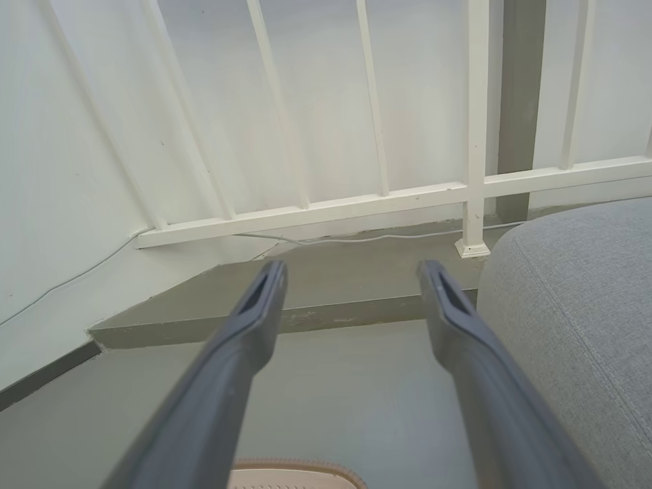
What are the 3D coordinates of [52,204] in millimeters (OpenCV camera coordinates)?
(-616, -91, 753)

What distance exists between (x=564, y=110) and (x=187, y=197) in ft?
3.283

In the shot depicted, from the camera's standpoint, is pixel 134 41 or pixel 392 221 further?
pixel 392 221

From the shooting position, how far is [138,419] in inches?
27.09

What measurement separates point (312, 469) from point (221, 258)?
29.21 inches

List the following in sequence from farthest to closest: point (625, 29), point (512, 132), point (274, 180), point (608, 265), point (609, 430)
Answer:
point (274, 180) → point (512, 132) → point (625, 29) → point (608, 265) → point (609, 430)

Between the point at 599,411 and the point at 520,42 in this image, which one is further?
the point at 520,42

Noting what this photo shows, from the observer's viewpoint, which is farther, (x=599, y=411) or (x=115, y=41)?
(x=115, y=41)

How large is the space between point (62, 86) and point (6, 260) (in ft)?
1.307

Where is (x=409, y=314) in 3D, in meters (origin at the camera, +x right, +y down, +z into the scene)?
(0.189, 0.157, 0.743)

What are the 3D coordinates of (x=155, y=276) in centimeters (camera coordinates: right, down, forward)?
(-47.8, 9.1, 94.5)

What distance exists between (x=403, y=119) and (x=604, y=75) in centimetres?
46.2

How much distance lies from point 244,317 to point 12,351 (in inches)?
40.63

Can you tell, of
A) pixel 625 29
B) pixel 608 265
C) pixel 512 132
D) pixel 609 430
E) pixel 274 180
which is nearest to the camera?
pixel 609 430

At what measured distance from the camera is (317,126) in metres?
0.937

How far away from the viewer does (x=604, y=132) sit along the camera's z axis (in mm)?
765

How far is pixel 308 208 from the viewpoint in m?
0.792

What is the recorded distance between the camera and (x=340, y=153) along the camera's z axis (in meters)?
0.969

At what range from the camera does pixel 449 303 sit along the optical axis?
8.6cm

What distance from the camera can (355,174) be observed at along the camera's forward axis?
39.22 inches

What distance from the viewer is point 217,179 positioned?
0.782m

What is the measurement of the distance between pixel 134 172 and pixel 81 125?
14.2 cm

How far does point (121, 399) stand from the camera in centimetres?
74.8
